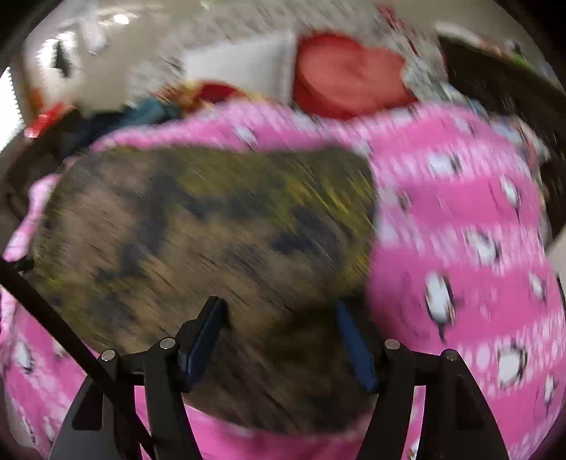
| farther from camera (the pillows @ (244, 64) vs the spot at (408, 338)) | pillows @ (244, 64) |
| distance camera to the spot at (408, 260) (inches) | 5.2 |
| the spot at (348, 95) camera range (inches) | 17.9 |
| sensor-to-spot at (144, 357) distance (inches) | 2.5 |
| real distance the spot at (408, 260) to the pillows @ (244, 64) (inches) | 26.7 |
| closer one (the spot at (302, 167), the spot at (283, 128)) | spot at (302, 167) |
